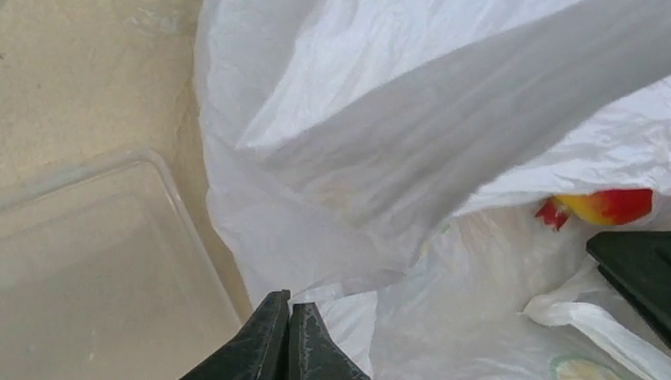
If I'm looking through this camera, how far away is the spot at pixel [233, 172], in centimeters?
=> 22.6 cm
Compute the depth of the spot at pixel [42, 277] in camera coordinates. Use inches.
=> 8.2 in
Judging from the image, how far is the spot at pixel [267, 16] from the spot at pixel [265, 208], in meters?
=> 0.079 m
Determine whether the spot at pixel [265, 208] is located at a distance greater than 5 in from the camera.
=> yep
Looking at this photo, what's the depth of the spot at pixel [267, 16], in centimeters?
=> 22.1 cm
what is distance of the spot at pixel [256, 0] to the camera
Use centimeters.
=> 22.0 cm
